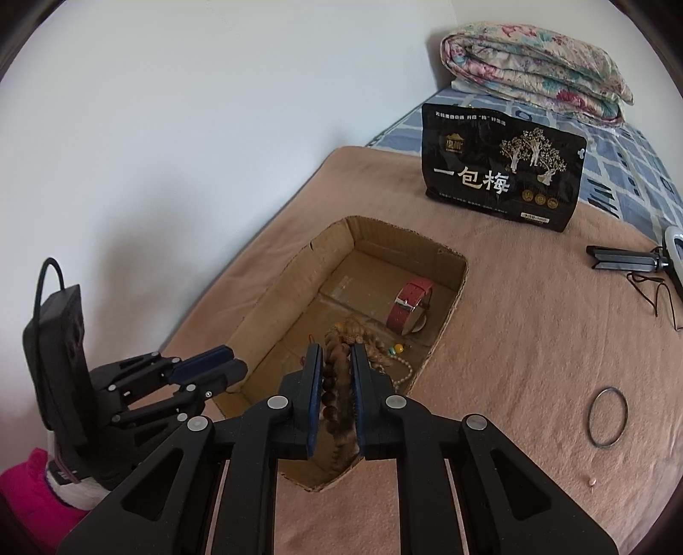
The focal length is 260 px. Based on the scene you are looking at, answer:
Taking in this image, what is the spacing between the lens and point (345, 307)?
0.31m

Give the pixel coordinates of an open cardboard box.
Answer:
(452, 299)

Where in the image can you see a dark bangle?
[607, 416]

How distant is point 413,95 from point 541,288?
745 millimetres

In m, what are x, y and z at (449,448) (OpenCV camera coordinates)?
(0.033, 0.048, 0.061)

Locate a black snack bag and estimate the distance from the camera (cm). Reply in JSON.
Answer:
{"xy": [502, 170], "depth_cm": 27.9}

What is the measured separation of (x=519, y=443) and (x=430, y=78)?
1067mm

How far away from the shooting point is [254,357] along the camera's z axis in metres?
0.29

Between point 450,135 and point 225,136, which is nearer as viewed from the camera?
point 450,135

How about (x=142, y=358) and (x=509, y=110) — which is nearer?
(x=142, y=358)

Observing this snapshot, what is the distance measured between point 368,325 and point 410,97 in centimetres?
76.6

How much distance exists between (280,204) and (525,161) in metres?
0.42

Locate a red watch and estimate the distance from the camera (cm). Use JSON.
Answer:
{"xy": [407, 311], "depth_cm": 22.7}

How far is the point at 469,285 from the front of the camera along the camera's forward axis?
286mm

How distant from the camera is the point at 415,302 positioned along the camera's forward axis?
0.740 ft

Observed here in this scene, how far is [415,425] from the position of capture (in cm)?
6.5

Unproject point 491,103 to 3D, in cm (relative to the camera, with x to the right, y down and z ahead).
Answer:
(52.3, -60.8, 61.0)

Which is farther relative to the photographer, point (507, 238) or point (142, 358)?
point (507, 238)

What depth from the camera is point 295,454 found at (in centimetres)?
6.5

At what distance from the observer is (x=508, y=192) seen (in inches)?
11.45

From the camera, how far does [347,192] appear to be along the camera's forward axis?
0.45m

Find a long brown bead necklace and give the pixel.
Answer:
(339, 384)
